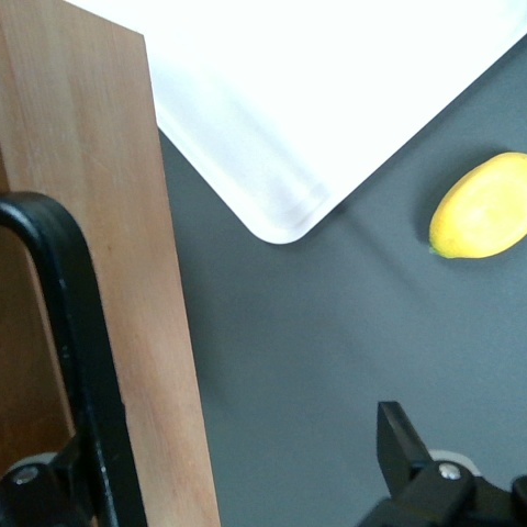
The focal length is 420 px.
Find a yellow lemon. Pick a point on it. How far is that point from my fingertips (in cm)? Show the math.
Where the fingertips would meet: pixel (248, 409), depth ≈ 15.5 cm
Yellow lemon: pixel (491, 206), depth ≈ 27.4 cm
Forward = object depth - fingertip depth = 27.4 - 15.5 = 11.9 cm
Right of the fingertips ≈ 15.0 cm
Down from the fingertips ≈ -9.0 cm
Distance = √(forward² + right² + down²) = √(11.9² + 15.0² + (-9.0)²) = 21.2 cm
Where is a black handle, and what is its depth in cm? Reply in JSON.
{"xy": [85, 351], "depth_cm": 11.1}
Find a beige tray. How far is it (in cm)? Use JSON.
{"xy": [336, 99], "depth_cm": 32.1}
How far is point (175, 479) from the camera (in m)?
0.202
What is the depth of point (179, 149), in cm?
36.9
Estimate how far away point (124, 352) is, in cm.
17.7
